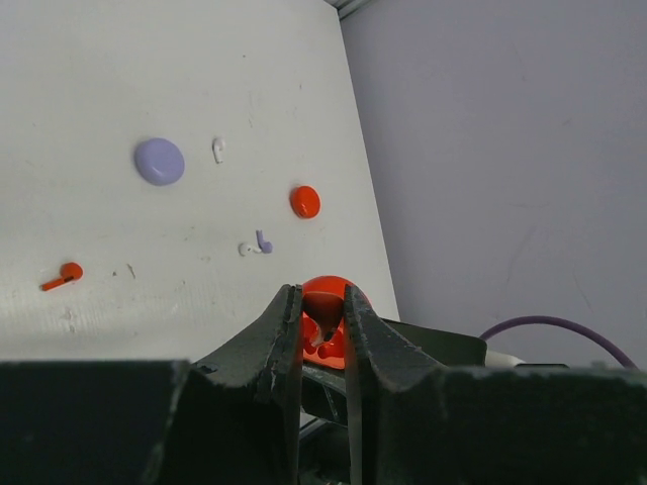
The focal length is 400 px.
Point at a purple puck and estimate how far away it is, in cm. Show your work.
Location: (158, 157)
Edges: (148, 140), (170, 183)
Apparent size = √((170 - 148)² + (183 - 140)²) = 48 px
Real size ≈ 4.7 cm
Distance from the camera = focal length × real size / apparent size = 400 × 4.7 / 48 = 39.2 cm
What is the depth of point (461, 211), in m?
0.70
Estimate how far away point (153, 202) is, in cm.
41.4
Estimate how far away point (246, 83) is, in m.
0.55
